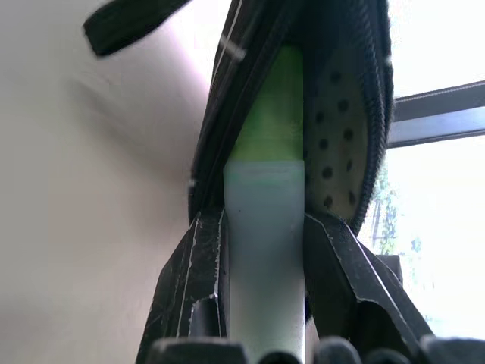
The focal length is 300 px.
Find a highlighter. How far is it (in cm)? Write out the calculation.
Position in the image: (267, 197)
Endpoints: (225, 205), (303, 205)
Span in pixels = 303 − 225 = 78 px
Actual span ≈ 2.3 cm
Distance = focal length × actual span / span in pixels = 300 × 2.3 / 78 = 8.8 cm
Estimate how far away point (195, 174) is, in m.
0.089
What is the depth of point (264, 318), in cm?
8.9
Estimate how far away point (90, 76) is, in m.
0.120
